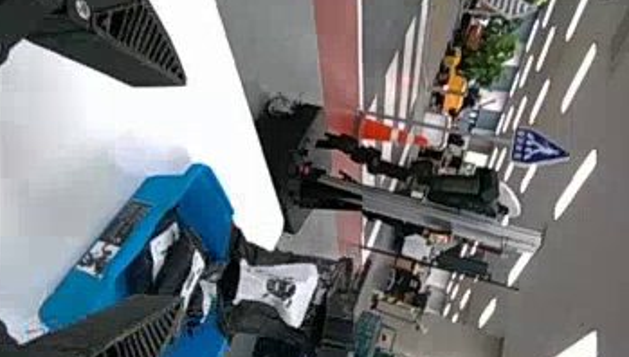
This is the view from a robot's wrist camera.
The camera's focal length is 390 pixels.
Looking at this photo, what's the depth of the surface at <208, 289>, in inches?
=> about 18.9 inches
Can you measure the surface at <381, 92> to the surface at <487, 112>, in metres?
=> about 9.343 metres
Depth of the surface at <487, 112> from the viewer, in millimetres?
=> about 12780 millimetres
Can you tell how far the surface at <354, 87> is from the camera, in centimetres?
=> about 385.4 centimetres
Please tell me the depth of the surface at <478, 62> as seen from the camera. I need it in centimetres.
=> about 1044.6 centimetres
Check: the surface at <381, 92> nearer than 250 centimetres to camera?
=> nope
